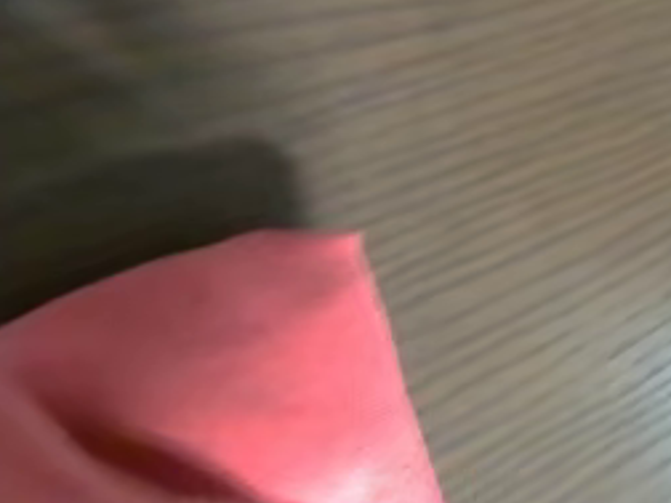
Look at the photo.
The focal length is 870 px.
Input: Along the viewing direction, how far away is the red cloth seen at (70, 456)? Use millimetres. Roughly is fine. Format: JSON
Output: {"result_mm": 133}
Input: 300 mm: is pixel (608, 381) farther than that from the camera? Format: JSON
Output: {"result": false}
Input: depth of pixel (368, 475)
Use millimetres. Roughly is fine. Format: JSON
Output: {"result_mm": 155}
